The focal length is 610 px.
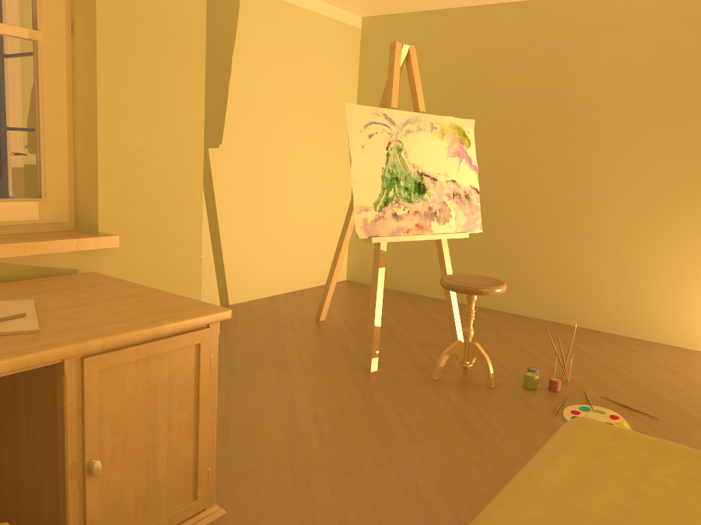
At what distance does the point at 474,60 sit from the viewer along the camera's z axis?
4849 mm

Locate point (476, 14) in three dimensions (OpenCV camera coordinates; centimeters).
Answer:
(100, -196, 480)

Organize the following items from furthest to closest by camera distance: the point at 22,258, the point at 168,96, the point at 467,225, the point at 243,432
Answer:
the point at 467,225 → the point at 243,432 → the point at 168,96 → the point at 22,258

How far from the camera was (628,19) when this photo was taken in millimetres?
4174

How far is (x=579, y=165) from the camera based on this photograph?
14.6ft

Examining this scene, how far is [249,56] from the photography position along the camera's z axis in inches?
173

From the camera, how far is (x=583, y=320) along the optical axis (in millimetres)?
4562

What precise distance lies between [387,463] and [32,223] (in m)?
1.54

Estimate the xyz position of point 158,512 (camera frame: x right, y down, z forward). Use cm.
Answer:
(-51, 66, 160)

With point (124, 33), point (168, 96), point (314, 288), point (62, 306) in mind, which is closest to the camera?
point (62, 306)

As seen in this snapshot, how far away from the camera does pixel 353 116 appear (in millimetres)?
3239

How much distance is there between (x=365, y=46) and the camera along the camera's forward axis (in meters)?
5.43

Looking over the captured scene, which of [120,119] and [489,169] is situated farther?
[489,169]

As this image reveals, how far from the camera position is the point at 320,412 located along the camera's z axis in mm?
2770

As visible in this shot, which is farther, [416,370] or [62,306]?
[416,370]

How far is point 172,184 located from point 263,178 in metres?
2.42

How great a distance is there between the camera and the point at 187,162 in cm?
236

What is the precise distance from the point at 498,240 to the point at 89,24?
359 centimetres

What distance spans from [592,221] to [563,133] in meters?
0.69

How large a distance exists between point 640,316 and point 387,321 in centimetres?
180

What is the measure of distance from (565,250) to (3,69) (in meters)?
3.85

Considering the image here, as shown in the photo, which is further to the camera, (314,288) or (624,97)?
(314,288)

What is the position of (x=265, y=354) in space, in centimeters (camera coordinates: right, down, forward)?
(-49, 53, 353)
